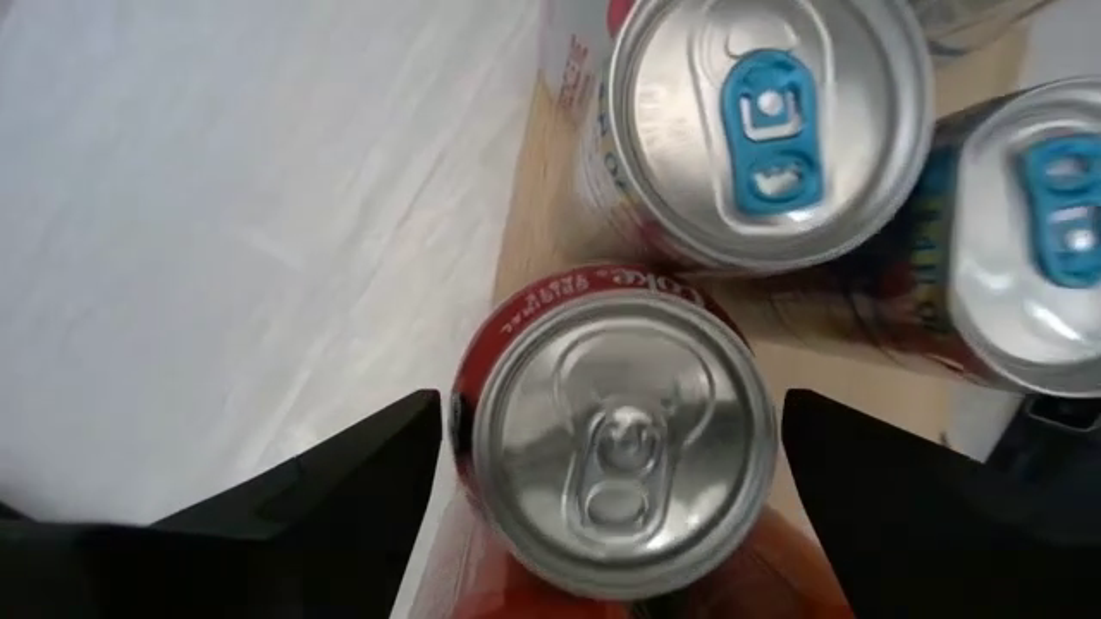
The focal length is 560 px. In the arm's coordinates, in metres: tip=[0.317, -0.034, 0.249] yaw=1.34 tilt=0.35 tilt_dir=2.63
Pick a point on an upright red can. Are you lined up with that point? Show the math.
Upright red can: pixel (611, 437)
Where the gripper would land: (606, 412)
Gap right in the picture ≈ -0.001 m
Gap up in the picture ≈ -0.002 m
Picture right, in the arm's axes = (cos(yaw), sin(yaw)) = (cos(1.34), sin(1.34)) = (0.229, 0.973)
Picture up, in the arm's axes = (-sin(yaw), cos(yaw)) = (-0.973, 0.229)
Move = gap right × picture right + gap up × picture up = -0.001 × (0.229, 0.973) + (-0.002) × (-0.973, 0.229) = (0.002, -0.001) m
Goal = tip + move = (0.317, -0.034) + (0.002, -0.001) = (0.319, -0.035) m
Distance to move = √(0.002² + (-0.001)²) = 0.002 m
Lined up (within 0.02 m)? 0.002 < 0.02, so yes
